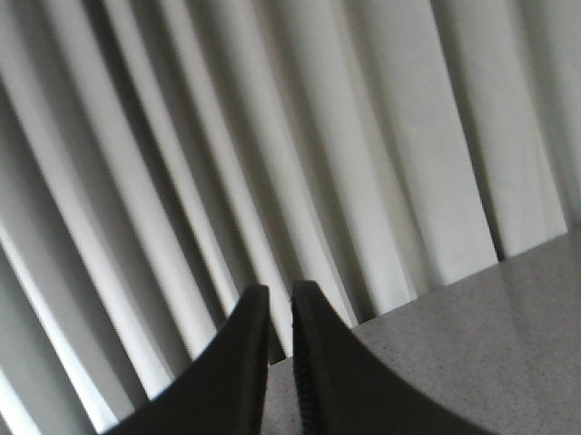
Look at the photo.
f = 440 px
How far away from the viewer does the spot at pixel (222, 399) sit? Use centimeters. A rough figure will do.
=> 7 centimeters from the camera.
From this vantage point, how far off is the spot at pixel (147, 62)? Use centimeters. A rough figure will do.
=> The camera is 68 centimeters from the spot at pixel (147, 62).
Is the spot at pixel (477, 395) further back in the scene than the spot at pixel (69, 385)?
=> No
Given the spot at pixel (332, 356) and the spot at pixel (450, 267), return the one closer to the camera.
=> The spot at pixel (332, 356) is closer to the camera.
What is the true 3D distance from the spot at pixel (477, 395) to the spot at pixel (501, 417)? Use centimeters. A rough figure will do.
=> approx 5 centimeters
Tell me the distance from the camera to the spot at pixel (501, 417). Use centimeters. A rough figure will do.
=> Maybe 52 centimeters.
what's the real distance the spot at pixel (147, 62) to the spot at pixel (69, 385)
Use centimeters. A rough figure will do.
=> The distance is about 57 centimeters.
